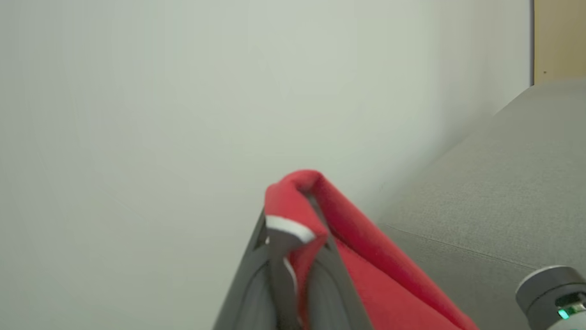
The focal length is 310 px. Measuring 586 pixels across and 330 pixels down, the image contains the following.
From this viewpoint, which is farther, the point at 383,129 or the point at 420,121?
the point at 420,121

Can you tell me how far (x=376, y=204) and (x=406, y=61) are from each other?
492 mm

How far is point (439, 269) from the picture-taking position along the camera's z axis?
0.53 m

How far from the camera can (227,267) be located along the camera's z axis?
731mm

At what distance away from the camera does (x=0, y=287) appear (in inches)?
19.11

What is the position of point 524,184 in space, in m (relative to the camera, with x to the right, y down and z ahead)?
(0.438, 0.036, 0.569)

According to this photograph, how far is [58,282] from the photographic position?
21.04 inches

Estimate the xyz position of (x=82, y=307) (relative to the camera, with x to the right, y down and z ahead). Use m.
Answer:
(-0.395, 0.267, 0.558)

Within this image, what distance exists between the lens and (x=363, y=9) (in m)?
0.89

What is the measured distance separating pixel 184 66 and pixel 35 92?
0.25 m

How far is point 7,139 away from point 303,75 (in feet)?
1.98

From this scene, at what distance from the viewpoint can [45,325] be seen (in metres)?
0.52

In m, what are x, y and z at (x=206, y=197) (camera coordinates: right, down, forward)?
(-0.191, 0.071, 0.685)

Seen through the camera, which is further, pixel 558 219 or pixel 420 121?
pixel 420 121

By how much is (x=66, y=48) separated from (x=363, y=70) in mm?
719

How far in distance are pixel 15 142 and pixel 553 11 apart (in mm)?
2214

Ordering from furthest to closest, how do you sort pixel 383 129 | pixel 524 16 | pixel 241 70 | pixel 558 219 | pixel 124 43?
pixel 524 16
pixel 383 129
pixel 241 70
pixel 124 43
pixel 558 219

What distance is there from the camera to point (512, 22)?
1.52 metres

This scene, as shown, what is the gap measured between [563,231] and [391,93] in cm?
66.8

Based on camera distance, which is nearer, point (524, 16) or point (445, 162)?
point (445, 162)

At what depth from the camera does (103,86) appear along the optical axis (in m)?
0.55

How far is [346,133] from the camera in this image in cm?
91.3

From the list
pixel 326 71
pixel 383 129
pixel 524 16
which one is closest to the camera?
pixel 326 71
